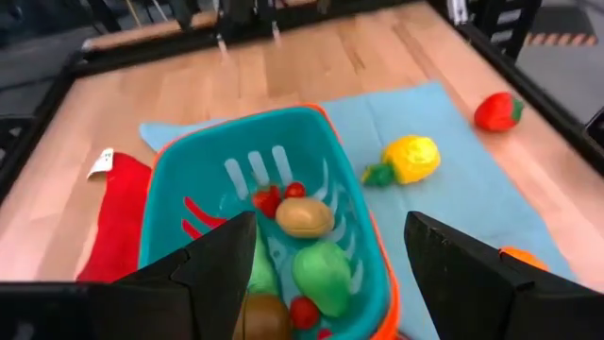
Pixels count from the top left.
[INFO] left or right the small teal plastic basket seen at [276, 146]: Left.
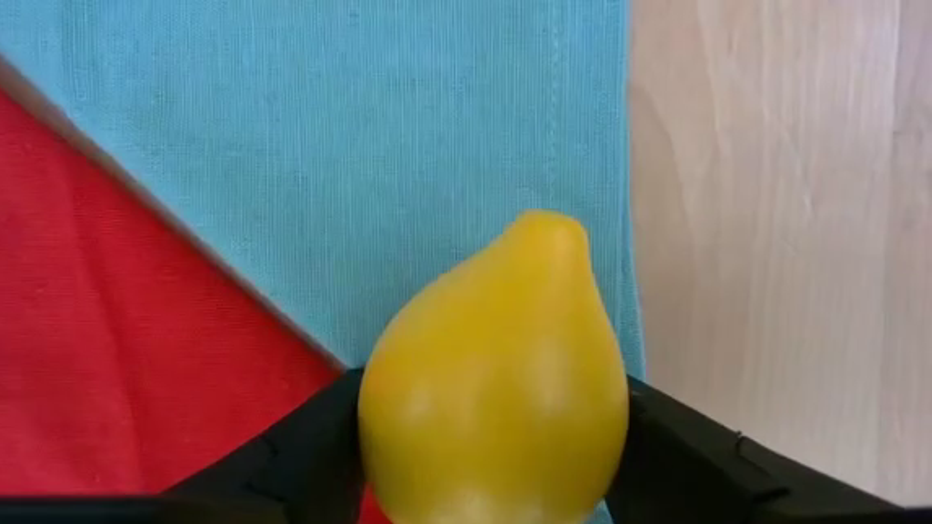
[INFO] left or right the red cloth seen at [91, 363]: Left.
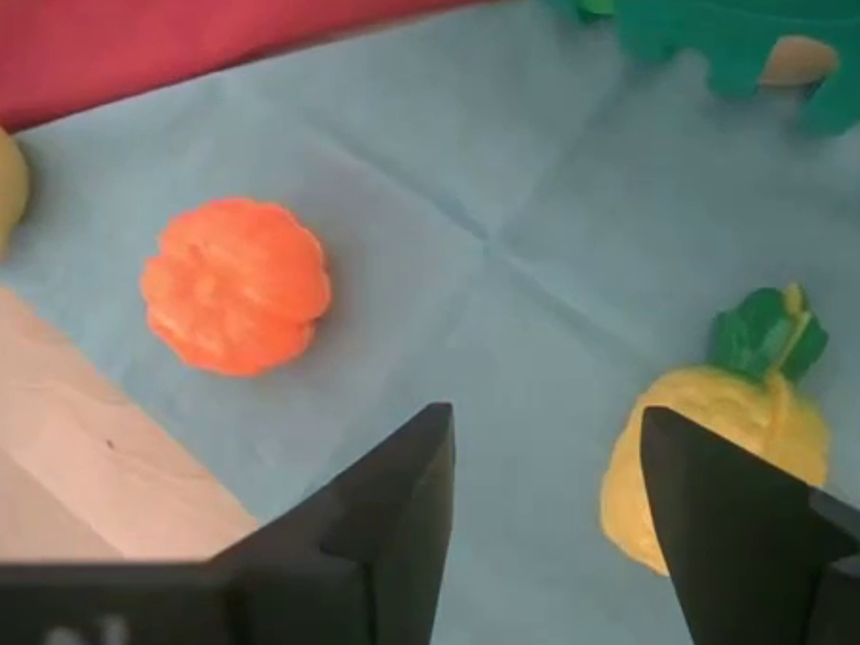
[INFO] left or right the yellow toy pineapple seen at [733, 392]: Right.
